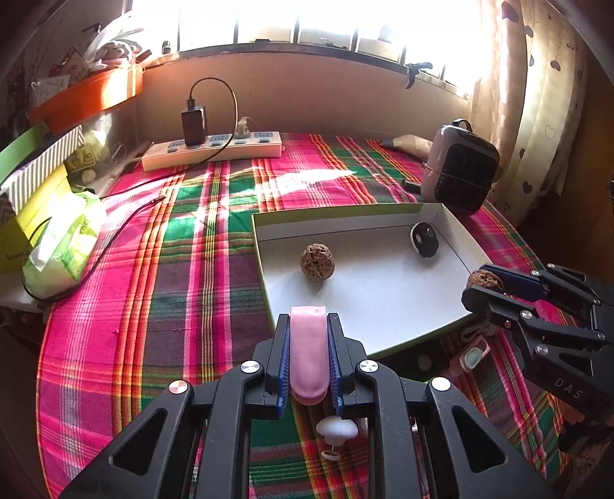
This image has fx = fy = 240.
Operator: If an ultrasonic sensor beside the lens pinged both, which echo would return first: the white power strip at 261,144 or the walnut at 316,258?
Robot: The walnut
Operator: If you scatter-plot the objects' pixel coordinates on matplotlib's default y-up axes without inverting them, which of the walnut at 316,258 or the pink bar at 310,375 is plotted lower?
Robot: The walnut
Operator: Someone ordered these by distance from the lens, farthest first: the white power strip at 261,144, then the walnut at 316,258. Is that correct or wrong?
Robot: Correct
